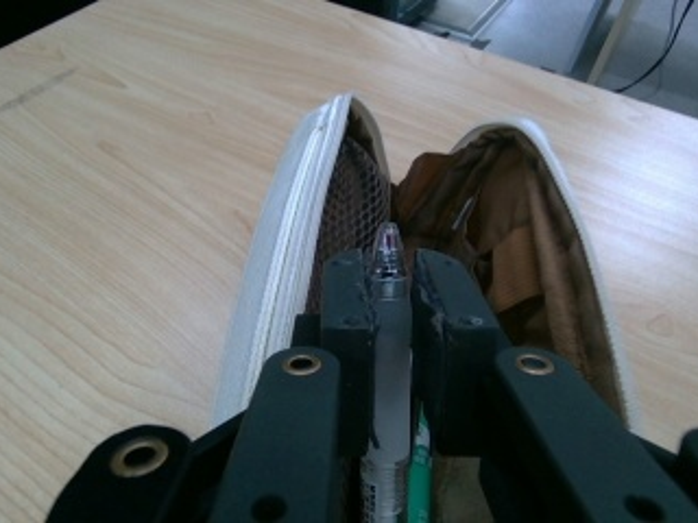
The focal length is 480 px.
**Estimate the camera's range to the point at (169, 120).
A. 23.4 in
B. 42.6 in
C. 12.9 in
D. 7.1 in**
C

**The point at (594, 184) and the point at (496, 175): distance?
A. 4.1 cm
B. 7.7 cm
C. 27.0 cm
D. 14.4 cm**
D

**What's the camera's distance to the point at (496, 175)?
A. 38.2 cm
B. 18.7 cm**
B

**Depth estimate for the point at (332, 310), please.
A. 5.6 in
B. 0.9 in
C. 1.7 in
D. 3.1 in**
D

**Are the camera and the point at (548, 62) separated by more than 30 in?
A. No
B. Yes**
B

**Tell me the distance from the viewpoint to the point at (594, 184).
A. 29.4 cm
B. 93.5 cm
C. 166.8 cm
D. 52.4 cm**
A

